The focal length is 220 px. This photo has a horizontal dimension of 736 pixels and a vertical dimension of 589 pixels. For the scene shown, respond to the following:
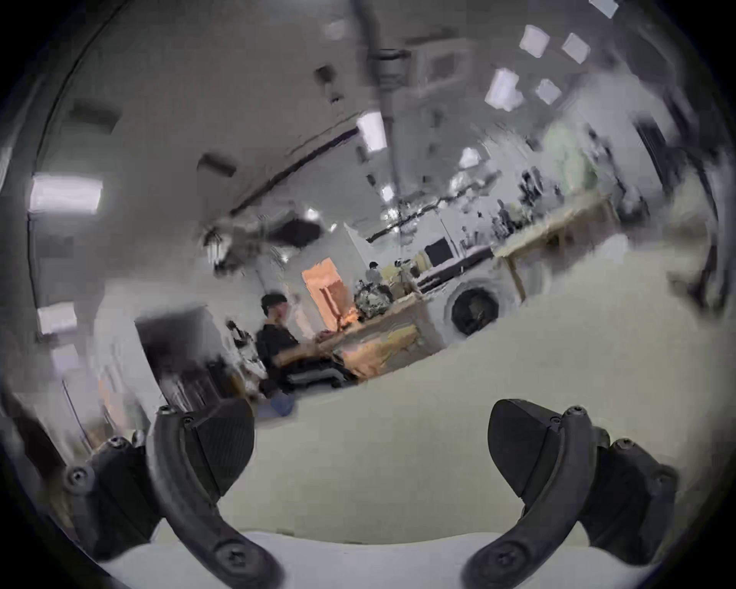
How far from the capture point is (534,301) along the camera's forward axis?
789 millimetres

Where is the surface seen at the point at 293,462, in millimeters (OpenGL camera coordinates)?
(-222, -493, -497)

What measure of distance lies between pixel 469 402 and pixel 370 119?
4.017m

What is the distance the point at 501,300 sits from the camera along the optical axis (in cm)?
133.7

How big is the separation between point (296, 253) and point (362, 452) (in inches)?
270.56

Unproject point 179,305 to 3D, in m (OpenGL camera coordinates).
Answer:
(-3.965, -0.210, -3.472)

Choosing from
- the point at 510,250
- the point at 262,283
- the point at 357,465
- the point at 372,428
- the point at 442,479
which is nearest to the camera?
the point at 442,479

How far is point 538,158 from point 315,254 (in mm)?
7661

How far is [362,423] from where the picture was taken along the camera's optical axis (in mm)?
616

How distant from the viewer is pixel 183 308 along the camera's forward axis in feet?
11.693

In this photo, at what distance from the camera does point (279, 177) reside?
370.7cm

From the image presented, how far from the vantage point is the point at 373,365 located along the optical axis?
1.576 meters

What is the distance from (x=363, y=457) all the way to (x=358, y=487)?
4.00 inches

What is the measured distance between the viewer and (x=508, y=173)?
4893 mm

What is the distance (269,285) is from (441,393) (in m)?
6.375

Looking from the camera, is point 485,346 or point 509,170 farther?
point 509,170

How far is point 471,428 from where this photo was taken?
39.6 centimetres

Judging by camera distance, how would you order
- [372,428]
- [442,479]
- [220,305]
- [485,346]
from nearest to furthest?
[442,479] < [372,428] < [485,346] < [220,305]

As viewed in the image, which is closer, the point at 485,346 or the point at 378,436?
the point at 378,436

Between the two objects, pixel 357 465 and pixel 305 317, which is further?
pixel 305 317

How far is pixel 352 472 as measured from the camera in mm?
406

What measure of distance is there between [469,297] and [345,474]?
4.279 feet

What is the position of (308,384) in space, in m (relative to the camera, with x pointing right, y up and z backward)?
(-0.469, -0.699, -1.570)
